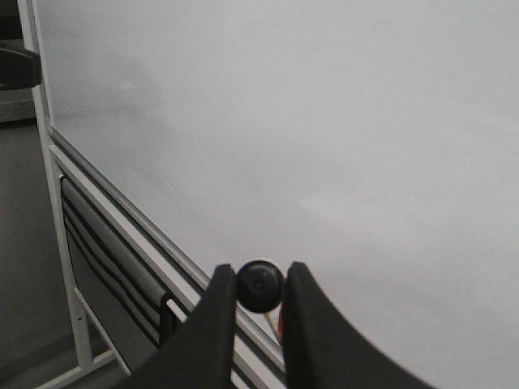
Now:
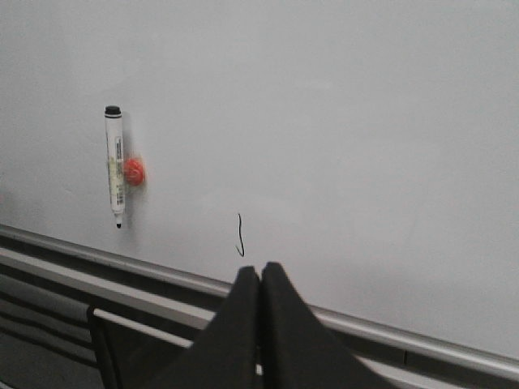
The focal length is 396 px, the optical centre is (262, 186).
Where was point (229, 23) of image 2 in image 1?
[424, 86]
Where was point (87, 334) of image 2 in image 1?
[157, 318]
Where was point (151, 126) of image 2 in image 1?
[271, 167]
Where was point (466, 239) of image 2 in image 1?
out of view
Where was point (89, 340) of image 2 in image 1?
[158, 323]
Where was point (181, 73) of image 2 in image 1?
[328, 124]
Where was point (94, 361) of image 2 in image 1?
[157, 341]
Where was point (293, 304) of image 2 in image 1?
on the gripper
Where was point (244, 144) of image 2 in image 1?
[384, 247]
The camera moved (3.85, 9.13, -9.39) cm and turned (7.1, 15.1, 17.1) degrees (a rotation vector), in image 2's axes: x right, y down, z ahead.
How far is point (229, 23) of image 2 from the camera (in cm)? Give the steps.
Same point in image 1: (424, 86)
Lens distortion: small
With the camera's turn undone = (424, 86) rotated by (-7.1, -15.1, -17.1) degrees = (285, 116)
Shift in y = 116 - 23 = 93 px
Pixels from centre = 116 - 186 = -70 px
Depth = (focal length * move down - pixels from centre * move ahead) / shift = (396 * 9.13 - (-70) * (-9.39)) / 93 = (3615.48 - 657.3) / 93 = 2958.18 / 93 = 31.8 cm
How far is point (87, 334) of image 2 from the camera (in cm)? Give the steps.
Same point in image 1: (157, 318)
Lens distortion: small
With the camera's turn undone = (157, 318) rotated by (-7.1, -15.1, -17.1) degrees = (87, 439)
Shift in y = 439 - 334 = 105 px
Pixels from centre = 439 - 186 = 253 px
Depth = (focal length * move down - pixels from centre * move ahead) / shift = (396 * 9.13 - 253 * (-9.39)) / 105 = (3615.48 - (-2375.67)) / 105 = 5991.15 / 105 = 57.1 cm
